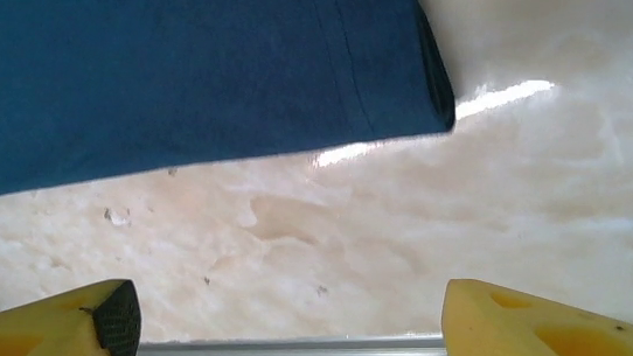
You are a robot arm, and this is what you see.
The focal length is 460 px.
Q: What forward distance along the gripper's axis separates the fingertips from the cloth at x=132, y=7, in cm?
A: 9.3
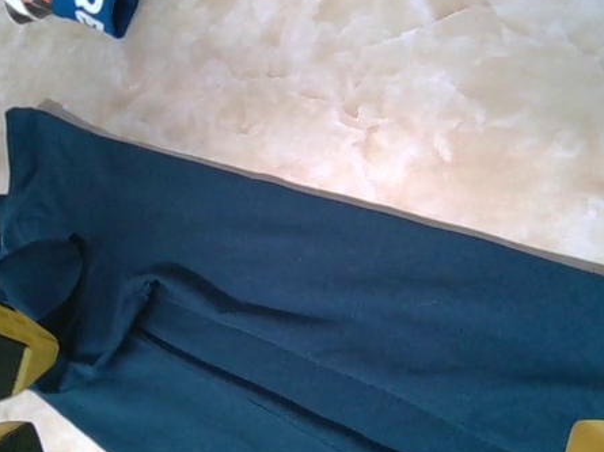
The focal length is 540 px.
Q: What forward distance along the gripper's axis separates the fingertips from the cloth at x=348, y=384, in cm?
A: 16.8
